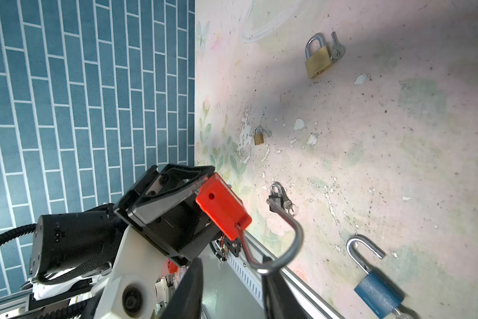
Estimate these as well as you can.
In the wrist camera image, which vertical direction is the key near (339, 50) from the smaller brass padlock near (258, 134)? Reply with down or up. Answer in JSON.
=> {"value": "up"}
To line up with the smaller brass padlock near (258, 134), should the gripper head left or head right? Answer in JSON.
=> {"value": "right"}
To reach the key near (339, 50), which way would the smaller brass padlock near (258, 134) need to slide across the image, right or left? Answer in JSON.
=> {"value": "right"}
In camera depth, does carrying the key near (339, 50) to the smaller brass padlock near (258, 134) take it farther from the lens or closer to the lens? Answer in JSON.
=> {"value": "farther"}
